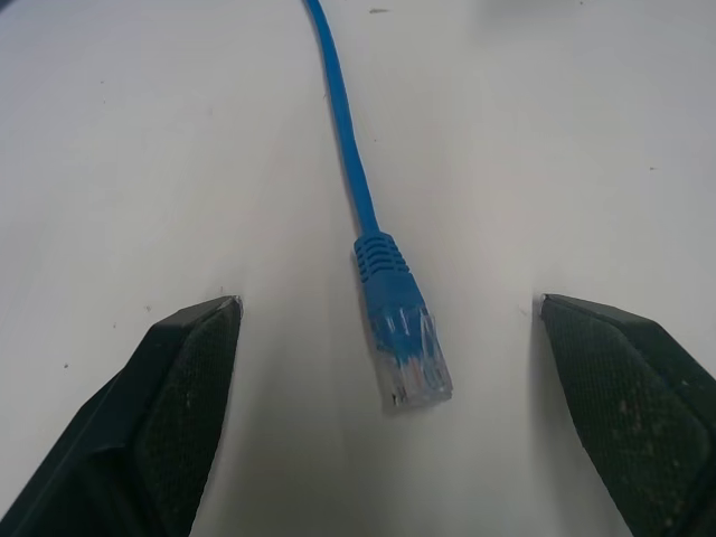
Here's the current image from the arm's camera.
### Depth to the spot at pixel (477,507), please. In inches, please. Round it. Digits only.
3

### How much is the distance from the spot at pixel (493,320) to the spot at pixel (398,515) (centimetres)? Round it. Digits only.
5

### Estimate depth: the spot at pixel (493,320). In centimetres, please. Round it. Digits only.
10

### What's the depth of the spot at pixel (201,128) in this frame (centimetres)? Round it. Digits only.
13

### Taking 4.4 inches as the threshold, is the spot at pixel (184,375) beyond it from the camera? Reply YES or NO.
NO.

